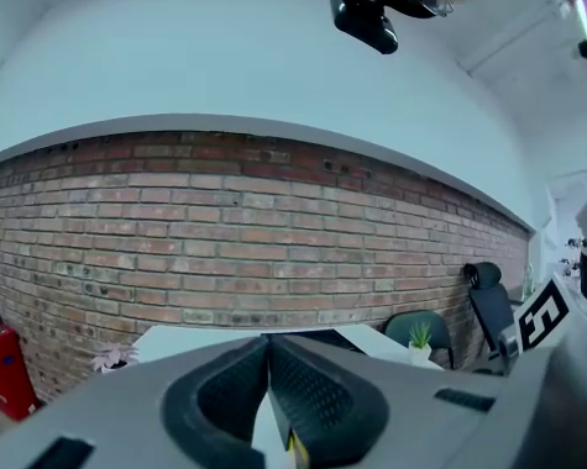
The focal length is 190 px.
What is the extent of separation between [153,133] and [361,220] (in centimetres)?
86.2

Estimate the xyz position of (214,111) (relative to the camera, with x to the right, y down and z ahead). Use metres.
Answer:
(-0.222, -0.371, 0.469)

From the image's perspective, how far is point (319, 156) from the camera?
703 mm

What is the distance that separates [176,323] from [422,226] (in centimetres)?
111.8

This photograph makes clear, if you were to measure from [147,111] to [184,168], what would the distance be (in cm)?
22.3

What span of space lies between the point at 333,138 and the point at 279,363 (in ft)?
2.216

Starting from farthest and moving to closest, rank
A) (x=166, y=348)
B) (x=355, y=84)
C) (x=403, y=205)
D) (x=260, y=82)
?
(x=403, y=205) > (x=355, y=84) > (x=260, y=82) > (x=166, y=348)

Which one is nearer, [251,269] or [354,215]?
[251,269]

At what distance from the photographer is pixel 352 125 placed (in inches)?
23.64

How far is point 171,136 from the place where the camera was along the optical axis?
552mm

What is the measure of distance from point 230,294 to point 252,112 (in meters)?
0.580

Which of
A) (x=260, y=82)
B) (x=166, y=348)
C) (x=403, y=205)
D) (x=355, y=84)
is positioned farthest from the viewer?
(x=403, y=205)

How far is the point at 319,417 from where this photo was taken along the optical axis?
60mm

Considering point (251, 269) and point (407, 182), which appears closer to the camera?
point (251, 269)

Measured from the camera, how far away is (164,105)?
1.400ft

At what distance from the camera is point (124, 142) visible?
49.8 cm

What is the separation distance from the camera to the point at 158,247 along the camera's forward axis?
20.35 inches

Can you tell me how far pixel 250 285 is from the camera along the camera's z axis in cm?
59.2

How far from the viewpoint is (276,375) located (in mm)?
92

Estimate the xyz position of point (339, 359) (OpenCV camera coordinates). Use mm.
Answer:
(23, 58, 76)

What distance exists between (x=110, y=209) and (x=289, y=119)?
685 mm

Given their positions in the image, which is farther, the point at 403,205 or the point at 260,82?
the point at 403,205

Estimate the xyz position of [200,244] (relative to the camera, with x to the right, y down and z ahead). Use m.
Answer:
(-0.301, 0.032, 0.558)
